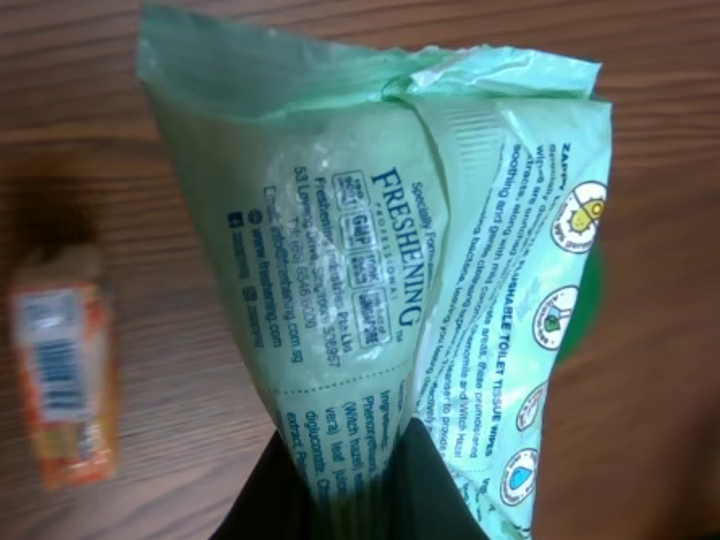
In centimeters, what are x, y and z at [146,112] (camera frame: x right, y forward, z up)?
(-8.4, 20.1, 6.2)

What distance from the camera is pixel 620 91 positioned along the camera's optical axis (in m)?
0.288

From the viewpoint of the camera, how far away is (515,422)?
0.098 meters

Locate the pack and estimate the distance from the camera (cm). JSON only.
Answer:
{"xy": [416, 264], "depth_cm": 6.8}

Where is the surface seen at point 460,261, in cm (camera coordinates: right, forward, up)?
(1.6, 8.3, 0.1)

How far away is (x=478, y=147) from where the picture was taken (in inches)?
3.12

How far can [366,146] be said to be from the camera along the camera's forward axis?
6.4 centimetres

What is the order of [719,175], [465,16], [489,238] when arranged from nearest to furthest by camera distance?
[489,238]
[465,16]
[719,175]

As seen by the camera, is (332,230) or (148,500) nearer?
(332,230)

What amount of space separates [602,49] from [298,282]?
10.90 inches

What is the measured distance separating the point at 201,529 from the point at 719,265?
1.185 ft

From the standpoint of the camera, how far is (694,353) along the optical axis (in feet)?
1.235

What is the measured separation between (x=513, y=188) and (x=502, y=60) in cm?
2.0

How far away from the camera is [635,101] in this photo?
29.4 centimetres

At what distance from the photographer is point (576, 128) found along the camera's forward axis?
8.9 cm

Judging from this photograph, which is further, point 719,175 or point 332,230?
point 719,175

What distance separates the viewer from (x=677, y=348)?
0.367m

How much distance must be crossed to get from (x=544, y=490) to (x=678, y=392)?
0.123 m

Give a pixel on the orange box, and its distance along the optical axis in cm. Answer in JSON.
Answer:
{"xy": [63, 366], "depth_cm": 16.4}
